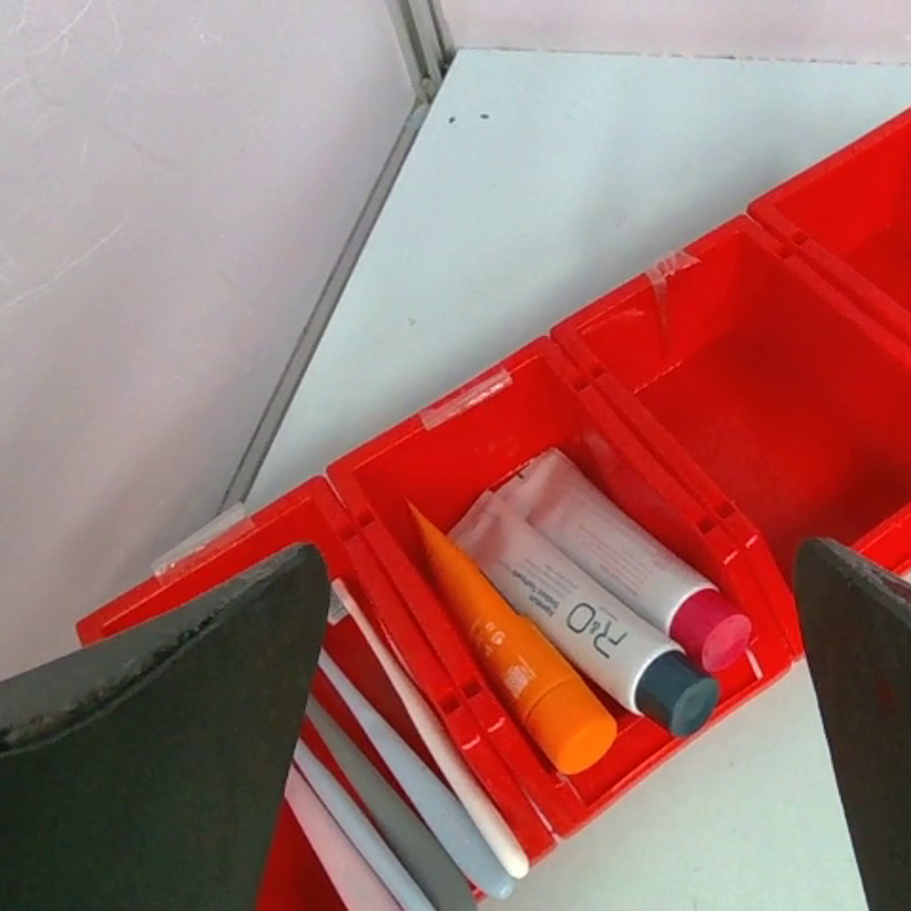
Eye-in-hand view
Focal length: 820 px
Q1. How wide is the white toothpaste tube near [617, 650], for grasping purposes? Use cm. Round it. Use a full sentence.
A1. The true width of the white toothpaste tube near [617, 650] is 3 centimeters.

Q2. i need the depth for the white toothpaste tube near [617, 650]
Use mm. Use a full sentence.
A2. Along the camera's viewing axis, the white toothpaste tube near [617, 650] is 313 millimeters out.

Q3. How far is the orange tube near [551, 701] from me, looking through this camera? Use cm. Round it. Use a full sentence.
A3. The distance from the camera to the orange tube near [551, 701] is 31 centimeters.

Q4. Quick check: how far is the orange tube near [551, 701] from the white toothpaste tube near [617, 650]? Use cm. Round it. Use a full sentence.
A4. Between the orange tube near [551, 701] and the white toothpaste tube near [617, 650], the distance is 3 centimeters.

